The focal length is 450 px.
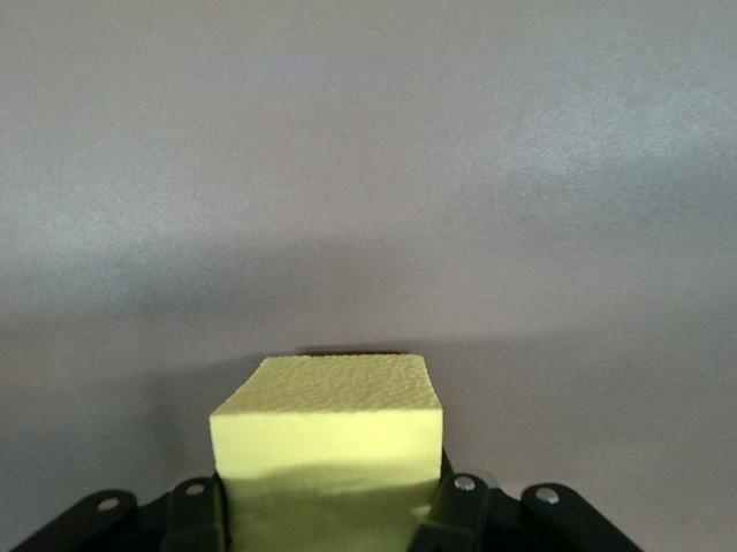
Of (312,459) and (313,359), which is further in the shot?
(313,359)

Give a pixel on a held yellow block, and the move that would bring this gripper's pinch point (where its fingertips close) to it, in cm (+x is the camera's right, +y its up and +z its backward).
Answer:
(328,449), offset (0.0, 1.8, 5.5)

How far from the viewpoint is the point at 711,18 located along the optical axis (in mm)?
161

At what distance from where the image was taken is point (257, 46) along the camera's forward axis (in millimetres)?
170

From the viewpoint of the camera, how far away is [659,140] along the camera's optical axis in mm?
167

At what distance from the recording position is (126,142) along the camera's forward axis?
0.18 meters

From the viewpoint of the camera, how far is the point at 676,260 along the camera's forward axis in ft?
0.56

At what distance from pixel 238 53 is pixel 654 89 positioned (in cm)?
15.8

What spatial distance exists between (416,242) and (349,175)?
0.122 feet

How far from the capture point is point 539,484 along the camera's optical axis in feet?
0.36

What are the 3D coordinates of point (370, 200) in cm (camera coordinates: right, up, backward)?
(0.0, 3.0, -17.6)

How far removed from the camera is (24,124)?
0.18m

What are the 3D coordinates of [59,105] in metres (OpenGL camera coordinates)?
(-0.125, 0.070, -0.177)

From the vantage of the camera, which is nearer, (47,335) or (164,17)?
(164,17)

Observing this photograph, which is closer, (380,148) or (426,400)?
(426,400)

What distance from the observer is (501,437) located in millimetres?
186

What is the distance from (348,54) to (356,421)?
0.443 feet

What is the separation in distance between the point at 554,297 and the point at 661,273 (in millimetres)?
42
